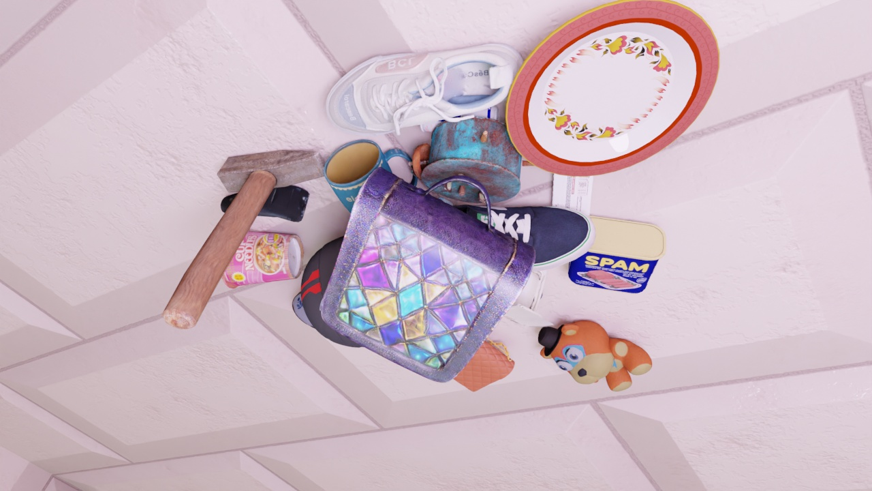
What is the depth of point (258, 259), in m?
0.949
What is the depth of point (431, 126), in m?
0.746
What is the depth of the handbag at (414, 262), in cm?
73.1
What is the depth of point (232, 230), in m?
0.775
